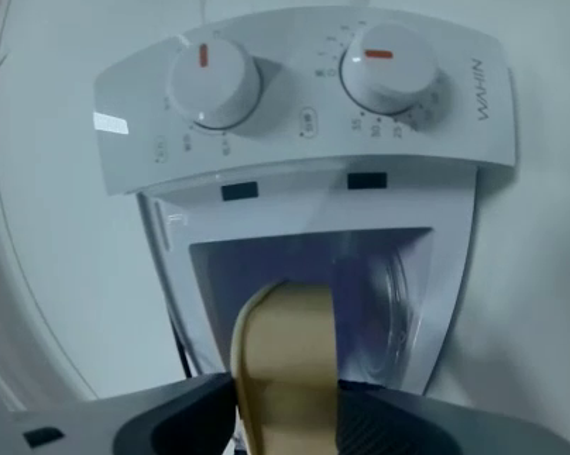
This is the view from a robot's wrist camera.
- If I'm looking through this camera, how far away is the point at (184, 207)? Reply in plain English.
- Along the camera's viewing axis, the point at (184, 207) is 14.7 centimeters out.
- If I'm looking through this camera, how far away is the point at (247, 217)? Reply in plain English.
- Along the camera's viewing axis, the point at (247, 217) is 14.7 centimeters out.
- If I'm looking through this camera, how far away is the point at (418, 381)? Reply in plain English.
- Along the camera's viewing axis, the point at (418, 381) is 18.7 centimeters out.
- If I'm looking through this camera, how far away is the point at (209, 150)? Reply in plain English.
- Along the camera's viewing axis, the point at (209, 150) is 11.0 centimeters out.
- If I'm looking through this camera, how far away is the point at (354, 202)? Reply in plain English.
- Along the camera's viewing axis, the point at (354, 202) is 14.3 centimeters out.
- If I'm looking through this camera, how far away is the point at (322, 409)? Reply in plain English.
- Along the camera's viewing axis, the point at (322, 409) is 7.2 centimeters out.
